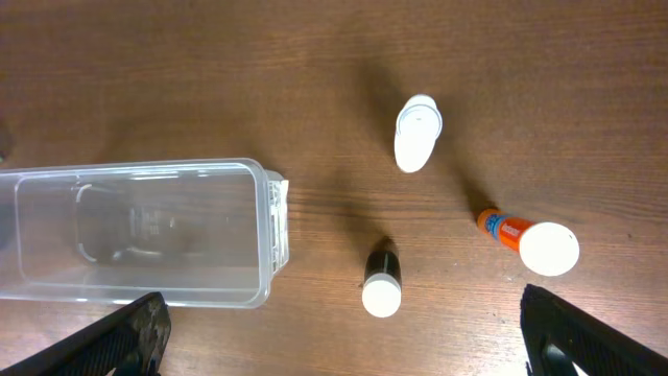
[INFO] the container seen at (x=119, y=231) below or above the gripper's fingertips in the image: Above.
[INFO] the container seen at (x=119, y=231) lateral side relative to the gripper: Left.
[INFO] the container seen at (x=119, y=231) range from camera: 0.433 meters.
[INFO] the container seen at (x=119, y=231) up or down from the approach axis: Down.
